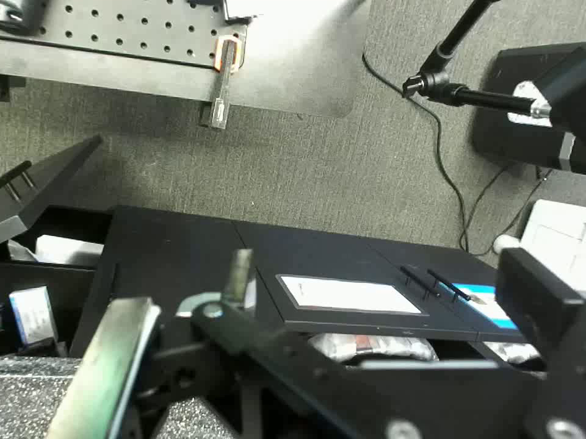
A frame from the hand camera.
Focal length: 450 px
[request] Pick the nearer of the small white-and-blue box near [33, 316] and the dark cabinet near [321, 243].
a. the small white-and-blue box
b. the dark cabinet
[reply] a.
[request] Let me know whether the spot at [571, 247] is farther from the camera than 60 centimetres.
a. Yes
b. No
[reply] a.
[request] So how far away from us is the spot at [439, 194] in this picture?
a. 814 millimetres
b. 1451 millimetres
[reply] b.
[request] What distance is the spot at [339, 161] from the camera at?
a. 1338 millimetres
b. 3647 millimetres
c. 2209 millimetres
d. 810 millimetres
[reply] a.
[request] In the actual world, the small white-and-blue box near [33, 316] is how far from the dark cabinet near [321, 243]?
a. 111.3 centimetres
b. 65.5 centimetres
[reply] b.
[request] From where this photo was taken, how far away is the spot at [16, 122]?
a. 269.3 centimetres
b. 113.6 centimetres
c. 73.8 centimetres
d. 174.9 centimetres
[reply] b.
